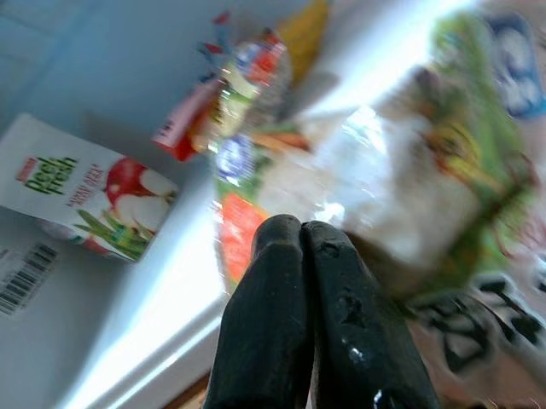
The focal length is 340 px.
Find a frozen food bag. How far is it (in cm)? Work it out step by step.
Pixel: (97, 199)
Edges: (58, 237), (97, 145)
Span in pixels = sqrt((97 - 58)**2 + (237 - 145)**2) = 100 px
True span ~ 7.5 cm
Distance from the camera = focal length * true span / span in pixels = 340 * 7.5 / 100 = 25.5 cm
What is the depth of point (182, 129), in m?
0.221
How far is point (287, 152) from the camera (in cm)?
12.6
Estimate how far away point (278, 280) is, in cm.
6.4
